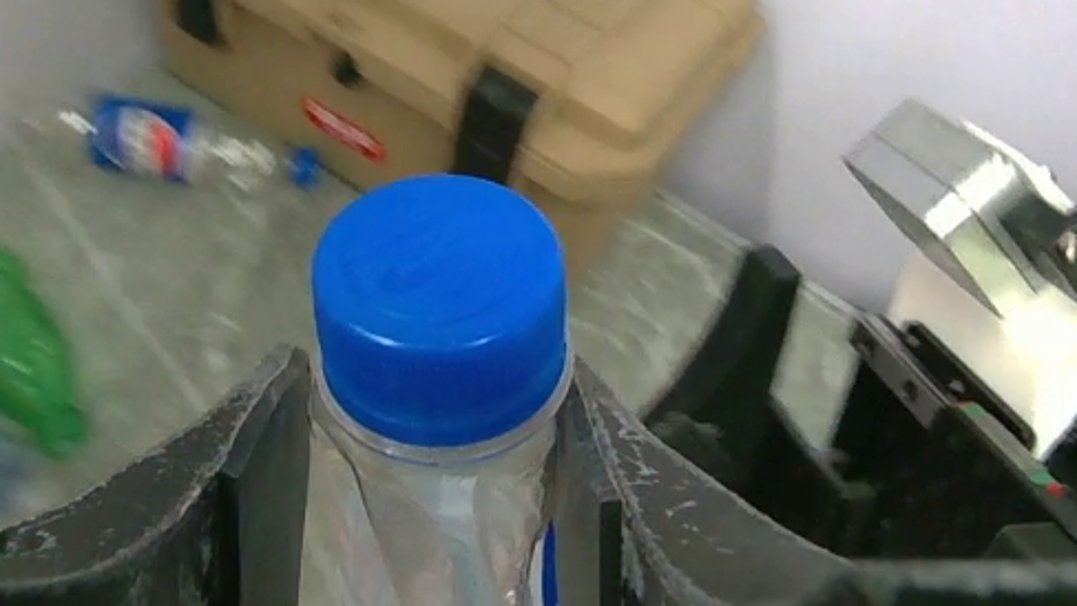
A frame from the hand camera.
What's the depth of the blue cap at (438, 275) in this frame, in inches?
4.4 in.

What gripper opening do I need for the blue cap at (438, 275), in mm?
29 mm.

